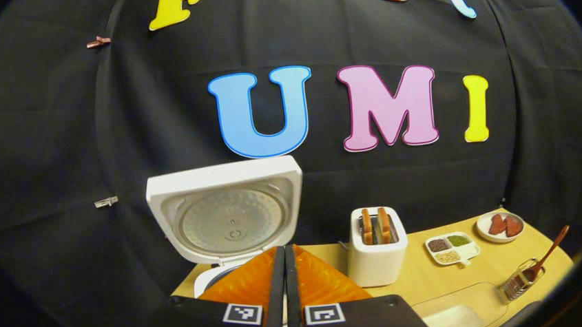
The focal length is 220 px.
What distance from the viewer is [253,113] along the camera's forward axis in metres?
0.667

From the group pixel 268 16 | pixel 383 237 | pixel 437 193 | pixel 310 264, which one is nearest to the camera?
pixel 310 264

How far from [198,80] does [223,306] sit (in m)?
0.749

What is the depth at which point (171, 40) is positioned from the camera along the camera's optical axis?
2.001 feet

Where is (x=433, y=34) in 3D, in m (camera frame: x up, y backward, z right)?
(0.507, -0.534, 0.528)

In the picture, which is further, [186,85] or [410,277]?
[186,85]

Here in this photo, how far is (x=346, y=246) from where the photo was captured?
649mm

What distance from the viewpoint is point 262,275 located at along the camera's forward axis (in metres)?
0.108

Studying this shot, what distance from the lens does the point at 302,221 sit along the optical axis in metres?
0.748

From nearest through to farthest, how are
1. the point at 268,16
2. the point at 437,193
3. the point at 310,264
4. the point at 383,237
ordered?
the point at 310,264, the point at 383,237, the point at 268,16, the point at 437,193

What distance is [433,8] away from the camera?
0.500 m

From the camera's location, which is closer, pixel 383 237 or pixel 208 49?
pixel 383 237

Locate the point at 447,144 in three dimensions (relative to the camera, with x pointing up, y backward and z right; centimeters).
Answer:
(6.1, -64.2, 56.2)

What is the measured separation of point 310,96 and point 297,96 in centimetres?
4.1

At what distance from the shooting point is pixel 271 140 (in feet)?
2.229

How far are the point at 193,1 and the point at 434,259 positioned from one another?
1.290 meters

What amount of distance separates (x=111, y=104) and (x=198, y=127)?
41.8 cm

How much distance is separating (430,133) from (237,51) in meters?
0.722

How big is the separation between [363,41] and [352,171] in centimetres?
48.5

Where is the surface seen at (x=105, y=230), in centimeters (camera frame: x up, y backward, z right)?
(-31.6, -58.1, -70.3)

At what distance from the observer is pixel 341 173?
2.288 feet

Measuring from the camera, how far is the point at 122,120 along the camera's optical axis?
656 mm
